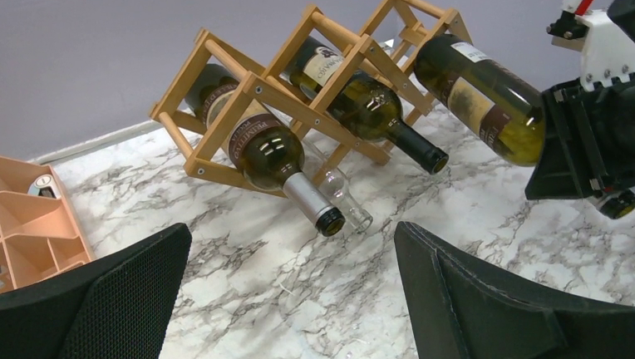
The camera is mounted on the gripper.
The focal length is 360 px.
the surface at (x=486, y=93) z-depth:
40.1 cm
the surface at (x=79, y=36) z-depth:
52.8 cm
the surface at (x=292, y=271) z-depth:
47.2 cm
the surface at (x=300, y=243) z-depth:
50.3 cm
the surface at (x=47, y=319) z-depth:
6.5 cm
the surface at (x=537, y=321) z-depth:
6.2 cm
